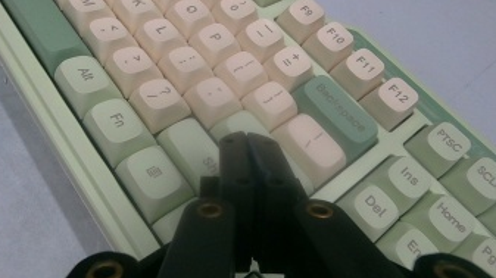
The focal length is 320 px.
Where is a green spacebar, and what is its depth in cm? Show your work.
Position in the image: (47, 31)
Endpoints: (19, 27), (55, 3)
Apparent span = √((55 − 19)² + (27 − 3)²) = 43 px
Physical span ≈ 1.7 cm
Depth = focal length × physical span ÷ apparent span = 320 × 1.7 ÷ 43 = 12.7 cm
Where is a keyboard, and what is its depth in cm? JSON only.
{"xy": [156, 62], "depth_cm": 13.2}
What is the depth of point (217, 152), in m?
0.104
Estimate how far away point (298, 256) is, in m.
0.070
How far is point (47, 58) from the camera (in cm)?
12.1
